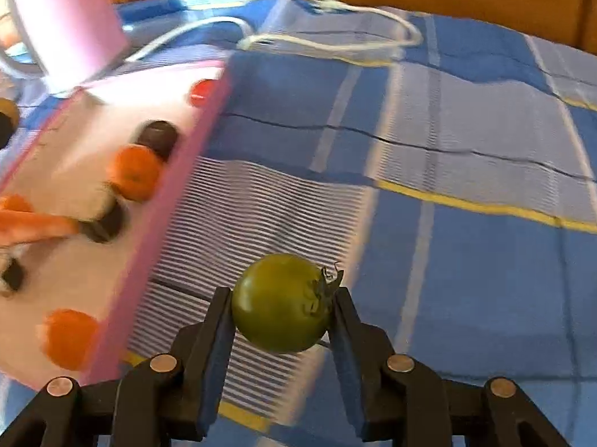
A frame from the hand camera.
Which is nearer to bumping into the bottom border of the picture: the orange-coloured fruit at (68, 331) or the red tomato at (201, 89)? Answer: the orange-coloured fruit
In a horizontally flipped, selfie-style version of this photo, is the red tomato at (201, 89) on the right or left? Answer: right
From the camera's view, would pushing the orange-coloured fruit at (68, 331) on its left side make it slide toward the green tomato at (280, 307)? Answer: yes
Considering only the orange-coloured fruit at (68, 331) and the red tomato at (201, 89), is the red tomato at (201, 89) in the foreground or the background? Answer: the background
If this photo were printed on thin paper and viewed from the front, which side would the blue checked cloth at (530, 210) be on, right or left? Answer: right
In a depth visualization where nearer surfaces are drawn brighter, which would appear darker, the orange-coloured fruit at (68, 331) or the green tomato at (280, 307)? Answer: the orange-coloured fruit
